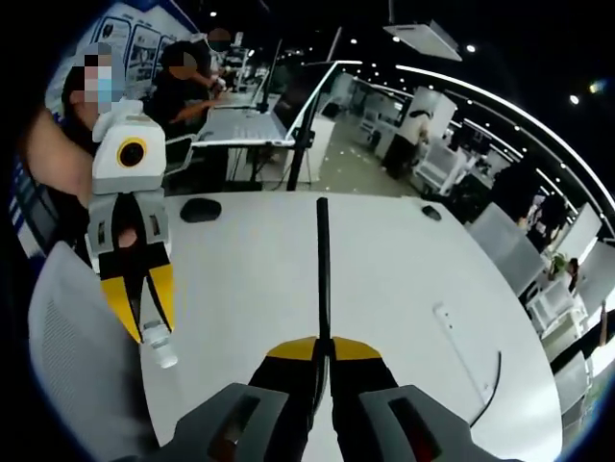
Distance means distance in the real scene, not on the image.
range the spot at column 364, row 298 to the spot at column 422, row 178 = 249.9 cm
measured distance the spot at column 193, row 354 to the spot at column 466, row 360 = 53.6 cm
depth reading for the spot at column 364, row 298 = 37.9 cm
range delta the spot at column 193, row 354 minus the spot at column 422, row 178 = -210.6 cm
